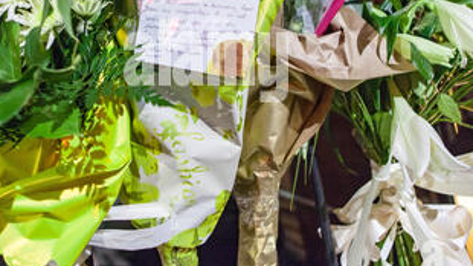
How far from the white ribbon at column 411, row 211 is the handwritten note card at column 196, row 26?
376 millimeters.
Can you tell how far the handwritten note card is from the camera?
808 millimeters.
